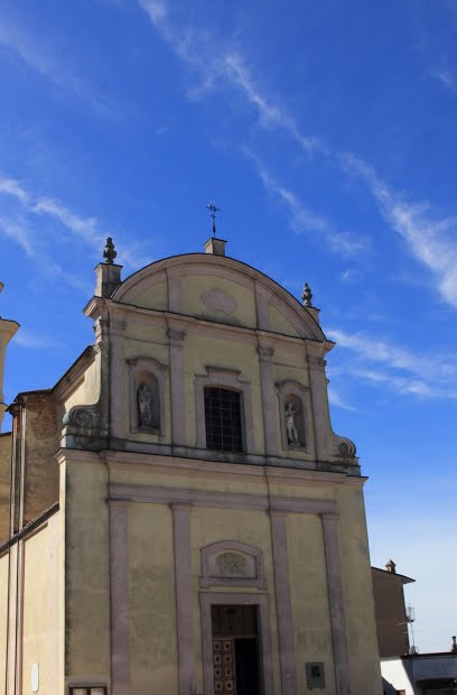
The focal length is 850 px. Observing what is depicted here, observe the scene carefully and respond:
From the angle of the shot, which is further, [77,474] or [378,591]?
[378,591]

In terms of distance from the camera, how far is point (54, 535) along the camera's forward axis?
70.8 feet

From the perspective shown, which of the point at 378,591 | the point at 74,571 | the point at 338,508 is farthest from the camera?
the point at 378,591

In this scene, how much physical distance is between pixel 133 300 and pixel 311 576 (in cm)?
948

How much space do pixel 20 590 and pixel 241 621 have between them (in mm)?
6454

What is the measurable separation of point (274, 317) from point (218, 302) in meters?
2.16

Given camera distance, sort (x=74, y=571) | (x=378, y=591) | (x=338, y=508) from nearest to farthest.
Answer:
(x=74, y=571)
(x=338, y=508)
(x=378, y=591)

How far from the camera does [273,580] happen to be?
2363 centimetres

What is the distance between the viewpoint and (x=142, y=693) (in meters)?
20.4

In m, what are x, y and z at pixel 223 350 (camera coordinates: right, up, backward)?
(-0.15, -0.10, -25.80)

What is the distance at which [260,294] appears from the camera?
89.6 feet

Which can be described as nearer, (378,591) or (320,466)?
(320,466)

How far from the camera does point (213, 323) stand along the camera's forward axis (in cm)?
2562

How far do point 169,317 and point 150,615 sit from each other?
8438 mm

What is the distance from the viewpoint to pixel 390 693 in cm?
3192

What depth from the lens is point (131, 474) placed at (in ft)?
73.1

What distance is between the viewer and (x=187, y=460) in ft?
76.1

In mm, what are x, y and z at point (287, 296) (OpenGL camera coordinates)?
(1917, 1643, -27745)

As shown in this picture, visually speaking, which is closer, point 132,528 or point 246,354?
point 132,528

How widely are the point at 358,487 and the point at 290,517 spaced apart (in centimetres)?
287

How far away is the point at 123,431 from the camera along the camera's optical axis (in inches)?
901

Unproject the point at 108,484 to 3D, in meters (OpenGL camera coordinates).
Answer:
(-3.09, -3.54, -21.82)

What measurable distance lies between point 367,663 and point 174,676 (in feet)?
21.0
